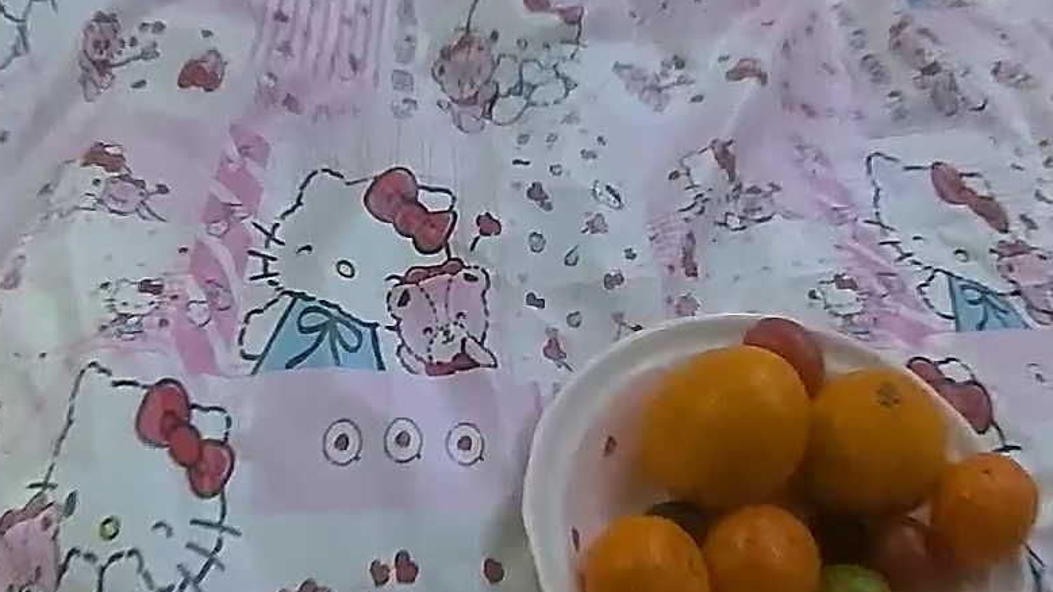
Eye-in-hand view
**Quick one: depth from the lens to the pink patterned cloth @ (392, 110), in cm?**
44.3

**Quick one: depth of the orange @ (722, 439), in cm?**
28.1

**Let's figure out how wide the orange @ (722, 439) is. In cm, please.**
5.8

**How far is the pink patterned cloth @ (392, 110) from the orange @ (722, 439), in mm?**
272

